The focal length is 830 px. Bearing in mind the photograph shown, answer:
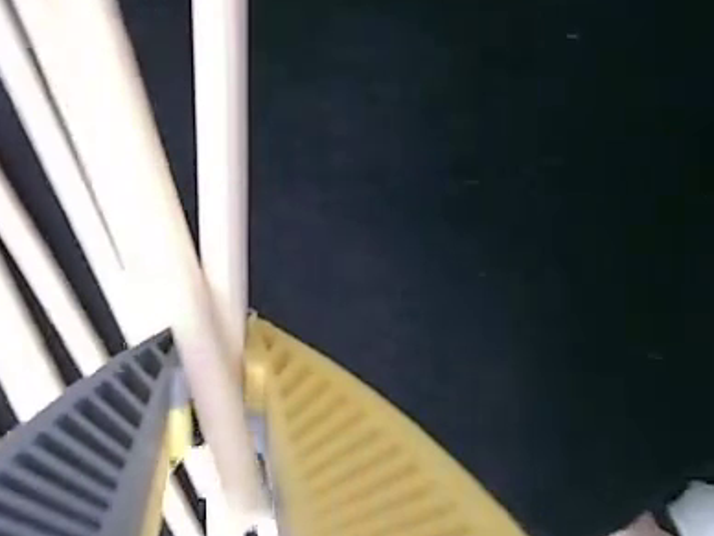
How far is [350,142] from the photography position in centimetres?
17.0

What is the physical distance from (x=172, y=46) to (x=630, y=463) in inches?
5.42

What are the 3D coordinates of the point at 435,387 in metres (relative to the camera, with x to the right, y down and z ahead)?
(0.017, 0.027, 0.195)

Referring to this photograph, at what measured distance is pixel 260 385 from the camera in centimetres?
12.5

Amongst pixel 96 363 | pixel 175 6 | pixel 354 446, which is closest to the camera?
pixel 354 446

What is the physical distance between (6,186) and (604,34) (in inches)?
4.86

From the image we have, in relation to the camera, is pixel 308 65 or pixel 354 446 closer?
pixel 354 446

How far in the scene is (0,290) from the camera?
0.179 m

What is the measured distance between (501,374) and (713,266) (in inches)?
1.91

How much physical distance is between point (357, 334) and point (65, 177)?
0.072 metres

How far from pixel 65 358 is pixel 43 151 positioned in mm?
50

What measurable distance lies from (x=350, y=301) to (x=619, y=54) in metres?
0.073

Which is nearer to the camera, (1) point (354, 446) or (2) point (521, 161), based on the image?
(1) point (354, 446)

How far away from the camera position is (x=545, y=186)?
0.175 meters

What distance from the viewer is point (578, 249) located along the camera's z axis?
0.181m

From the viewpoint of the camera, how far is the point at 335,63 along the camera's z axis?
6.42 inches

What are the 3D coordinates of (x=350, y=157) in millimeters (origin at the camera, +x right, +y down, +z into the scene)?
(-1, -23, 172)

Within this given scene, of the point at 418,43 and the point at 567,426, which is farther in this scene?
the point at 567,426

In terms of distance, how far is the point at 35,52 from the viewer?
15.7 centimetres

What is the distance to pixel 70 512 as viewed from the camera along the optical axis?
0.287ft

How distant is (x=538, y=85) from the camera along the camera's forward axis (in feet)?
0.545

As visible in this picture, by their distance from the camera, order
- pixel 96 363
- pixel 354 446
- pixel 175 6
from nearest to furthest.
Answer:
1. pixel 354 446
2. pixel 175 6
3. pixel 96 363

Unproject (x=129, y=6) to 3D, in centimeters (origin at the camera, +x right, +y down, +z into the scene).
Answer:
(-4.4, -5.1, 15.7)
